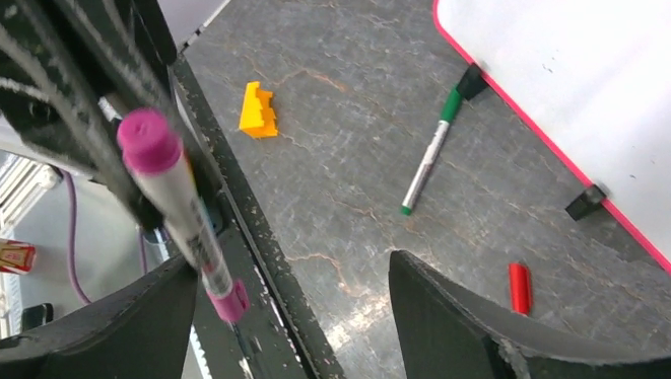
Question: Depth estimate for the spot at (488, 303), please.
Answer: Somewhere near 100 millimeters.

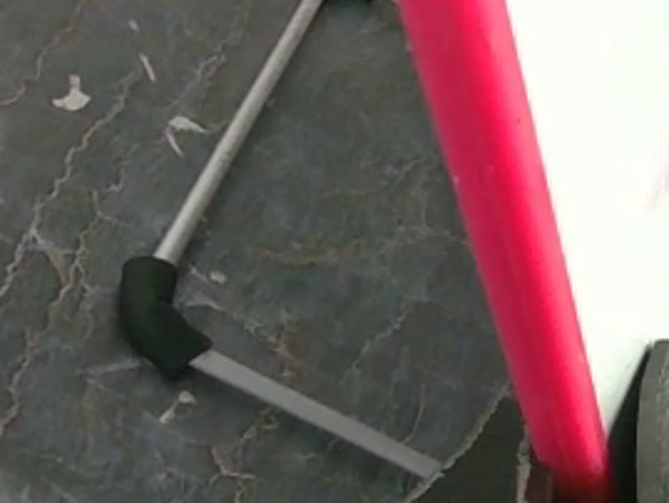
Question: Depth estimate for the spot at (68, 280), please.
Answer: Somewhere near 234 millimeters.

